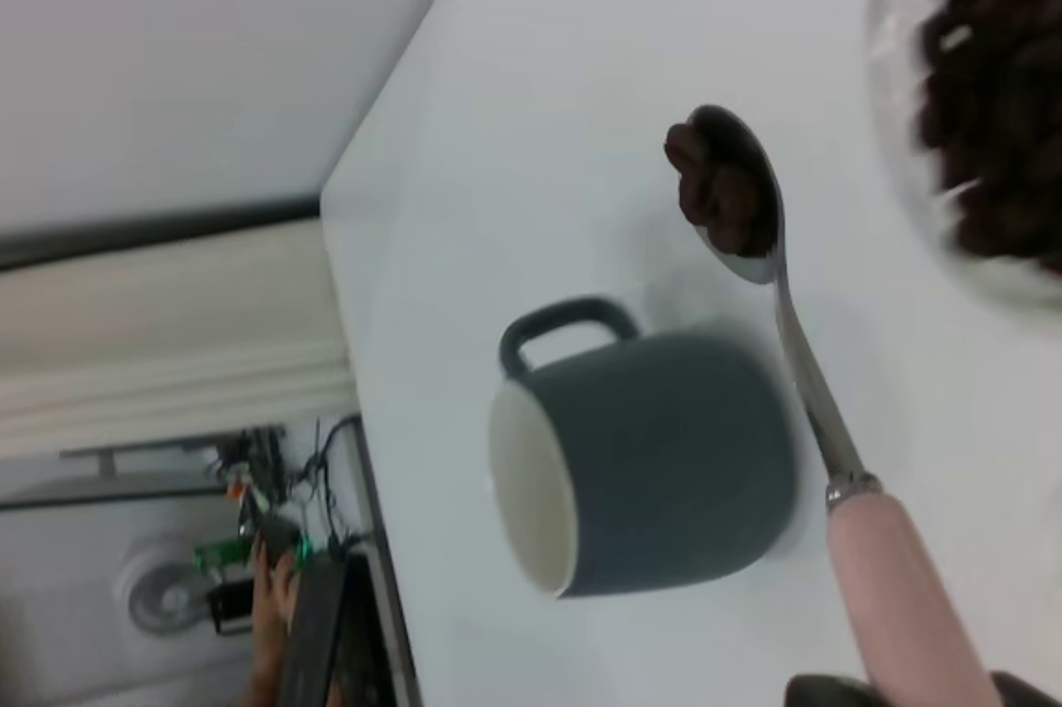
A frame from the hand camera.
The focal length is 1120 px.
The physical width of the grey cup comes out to 104 mm.
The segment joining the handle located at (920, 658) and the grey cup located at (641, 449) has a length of 244 mm.
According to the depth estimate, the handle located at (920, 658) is 115 mm from the camera.
